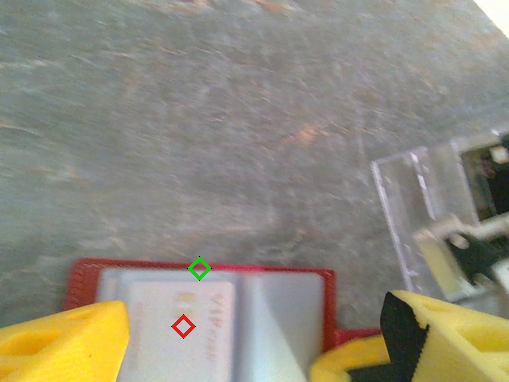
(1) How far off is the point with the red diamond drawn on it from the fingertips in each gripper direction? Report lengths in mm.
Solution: left by 33, down by 48, forward by 34
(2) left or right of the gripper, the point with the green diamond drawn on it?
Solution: left
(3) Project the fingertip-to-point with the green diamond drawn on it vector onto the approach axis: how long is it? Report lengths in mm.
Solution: 63
